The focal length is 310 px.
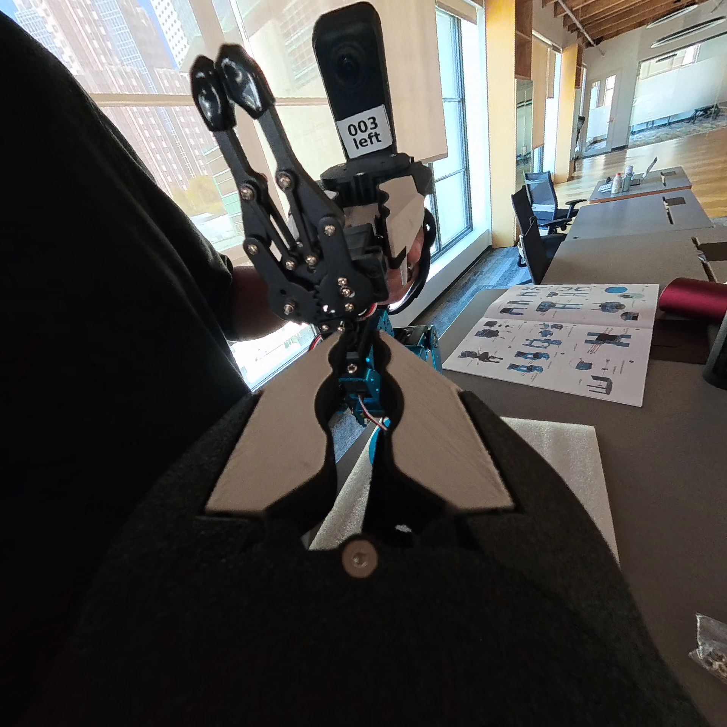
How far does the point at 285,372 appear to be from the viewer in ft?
0.342

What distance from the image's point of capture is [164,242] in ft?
0.838

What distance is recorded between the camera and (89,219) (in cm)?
20.5

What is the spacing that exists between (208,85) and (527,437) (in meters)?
0.434

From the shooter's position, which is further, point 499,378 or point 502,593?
point 499,378

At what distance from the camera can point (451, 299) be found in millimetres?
3564

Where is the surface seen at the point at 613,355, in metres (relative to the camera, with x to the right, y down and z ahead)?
(0.397, -0.013, 0.484)

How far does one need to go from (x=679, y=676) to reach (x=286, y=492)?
1.061 feet

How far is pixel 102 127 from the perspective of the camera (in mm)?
231

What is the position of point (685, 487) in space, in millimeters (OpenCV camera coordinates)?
(318, 122, 301)

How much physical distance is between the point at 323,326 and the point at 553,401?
1.351 feet

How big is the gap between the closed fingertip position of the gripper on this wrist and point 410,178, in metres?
0.129

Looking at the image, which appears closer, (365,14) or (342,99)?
(365,14)

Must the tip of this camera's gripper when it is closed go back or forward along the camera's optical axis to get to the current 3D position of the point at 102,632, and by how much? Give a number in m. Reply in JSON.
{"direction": "back", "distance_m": 0.106}

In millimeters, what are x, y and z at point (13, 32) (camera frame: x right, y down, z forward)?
(-214, -203, 187)

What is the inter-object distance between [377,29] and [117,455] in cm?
31.8

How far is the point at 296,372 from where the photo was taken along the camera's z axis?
0.104 meters

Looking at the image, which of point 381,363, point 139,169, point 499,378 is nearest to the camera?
point 381,363

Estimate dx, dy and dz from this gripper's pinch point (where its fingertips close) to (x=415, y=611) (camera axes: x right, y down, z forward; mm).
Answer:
(9, 52, -107)

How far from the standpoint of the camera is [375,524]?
12.12 inches

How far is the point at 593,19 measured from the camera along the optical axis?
4.876 metres

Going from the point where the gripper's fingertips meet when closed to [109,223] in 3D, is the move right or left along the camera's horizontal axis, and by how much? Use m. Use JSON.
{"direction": "left", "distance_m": 0.179}

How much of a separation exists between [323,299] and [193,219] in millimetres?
2014

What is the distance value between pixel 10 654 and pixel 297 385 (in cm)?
22.9

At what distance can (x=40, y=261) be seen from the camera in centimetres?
18.1

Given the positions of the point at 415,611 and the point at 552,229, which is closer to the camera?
the point at 415,611

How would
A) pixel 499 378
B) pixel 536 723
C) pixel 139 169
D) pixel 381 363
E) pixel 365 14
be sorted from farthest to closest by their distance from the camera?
pixel 499 378 > pixel 139 169 > pixel 365 14 > pixel 381 363 > pixel 536 723
